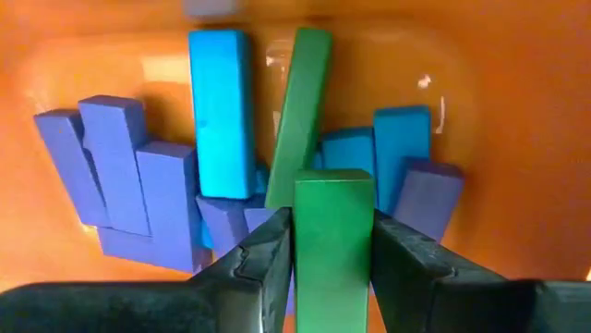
**Question:** Give the 3D distance separating the surface at [56, 150] and the green block at [333, 230]. Reply in plain English.
**Answer:** Taking depth into account, the surface at [56, 150] and the green block at [333, 230] are 0.158 m apart.

**Question:** Give the 3D distance separating the surface at [168, 142] and the surface at [110, 135]. Reply in plain English.
**Answer:** Taking depth into account, the surface at [168, 142] and the surface at [110, 135] are 0.026 m apart.

**Question:** Give the 3D distance separating the surface at [361, 314] and the surface at [180, 307]. Reply in plain English.
**Answer:** Taking depth into account, the surface at [361, 314] and the surface at [180, 307] are 0.077 m apart.

**Question:** Give the 3D distance separating the surface at [367, 108] and the surface at [166, 171]. Reply in plain English.
**Answer:** Taking depth into account, the surface at [367, 108] and the surface at [166, 171] are 0.102 m apart.

**Question:** does the camera sit more than 0.19 m from the surface at [367, 108]
**Answer:** No.

**Question:** State how much farther from the camera the surface at [168, 142] is than the surface at [180, 307]. Reply in plain English.
**Answer:** The depth gap between the surface at [180, 307] and the farther surface at [168, 142] is 0.119 m.

**Question:** If I'm looking through this camera, how far away is the surface at [166, 171]? Reply in plain English.
**Answer:** Relative to the camera, the surface at [166, 171] sits at a depth of 0.146 m.

